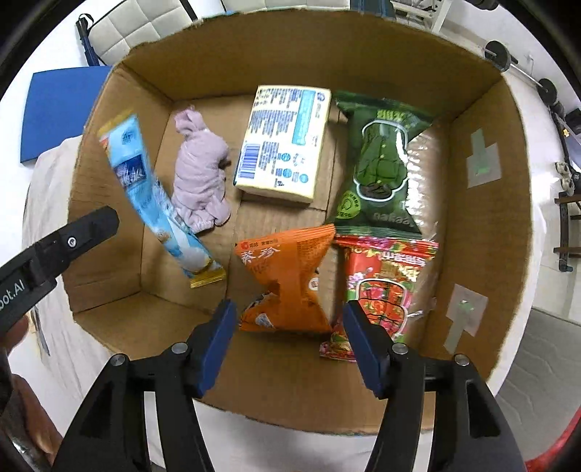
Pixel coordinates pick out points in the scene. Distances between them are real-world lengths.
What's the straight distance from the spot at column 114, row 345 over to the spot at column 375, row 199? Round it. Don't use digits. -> Twenty-two centimetres.
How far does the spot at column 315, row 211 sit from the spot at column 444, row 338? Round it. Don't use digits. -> Sixteen centimetres.
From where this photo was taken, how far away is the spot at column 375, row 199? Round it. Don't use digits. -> Fifteen centimetres.
